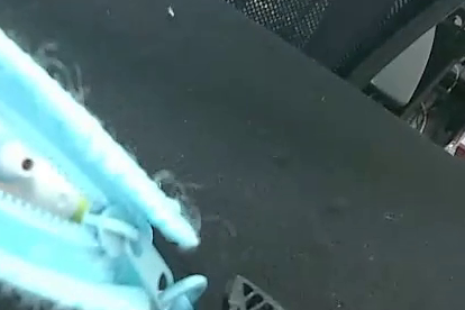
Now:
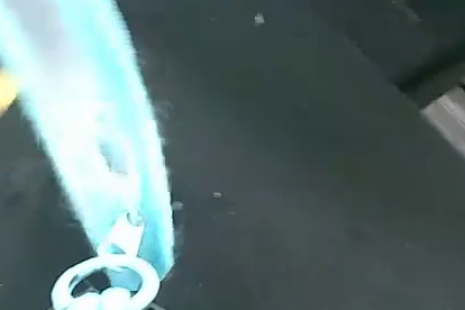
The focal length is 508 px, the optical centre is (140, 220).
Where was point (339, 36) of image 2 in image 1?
[270, 37]
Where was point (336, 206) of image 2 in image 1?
[308, 202]
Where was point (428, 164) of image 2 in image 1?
[392, 155]
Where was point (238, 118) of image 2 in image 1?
[178, 115]
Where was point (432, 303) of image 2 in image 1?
[443, 304]
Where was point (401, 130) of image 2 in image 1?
[356, 123]
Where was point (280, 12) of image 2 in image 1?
[204, 16]
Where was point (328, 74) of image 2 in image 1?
[267, 71]
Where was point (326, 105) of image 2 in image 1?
[272, 100]
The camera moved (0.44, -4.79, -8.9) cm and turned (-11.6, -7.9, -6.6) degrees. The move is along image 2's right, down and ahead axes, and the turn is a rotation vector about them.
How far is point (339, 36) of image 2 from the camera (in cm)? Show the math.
In image 1: (270, 37)
Lens distortion: small
Corrected for the turn = (270, 37) rotated by (11.6, 7.9, 6.6) degrees = (396, -80)
Shift in y = -80 − 36 = -116 px
Pixels from centre = -80 − 220 = -300 px
Depth = (focal length × move down − pixels from centre × move ahead) ÷ shift = (508 × (-4.79) − (-300) × (-8.9)) ÷ (-116) = (-2433.32 − 2670) ÷ (-116) = -5103.32 ÷ (-116) = 44.0 cm
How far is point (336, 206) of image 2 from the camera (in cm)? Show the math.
In image 1: (308, 202)
Lens distortion: small
Corrected for the turn = (308, 202) rotated by (11.6, 7.9, 6.6) degrees = (403, 118)
Shift in y = 118 − 206 = -88 px
Pixels from centre = 118 − 220 = -102 px
Depth = (focal length × move down − pixels from centre × move ahead) ÷ shift = (508 × (-4.79) − (-102) × (-8.9)) ÷ (-88) = (-2433.32 − 907.8) ÷ (-88) = -3341.12 ÷ (-88) = 38.0 cm
